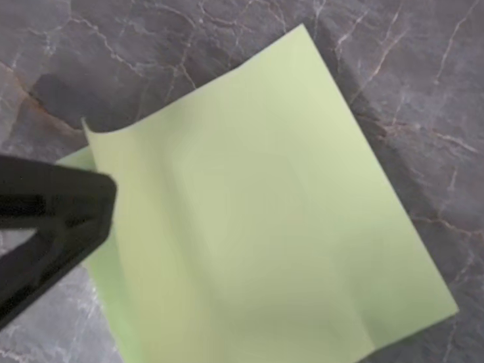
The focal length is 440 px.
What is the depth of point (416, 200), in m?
0.121
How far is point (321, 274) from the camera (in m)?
0.123
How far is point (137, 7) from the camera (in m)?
0.141
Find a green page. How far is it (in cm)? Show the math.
Location: (264, 269)
Opposite edges: (111, 328), (385, 176)
Apparent span = sqrt((385 - 111)**2 + (328 - 176)**2) = 313 px
True span ~ 9.1 cm
Depth = focal length * true span / apparent span = 440 * 9.1 / 313 = 12.8 cm
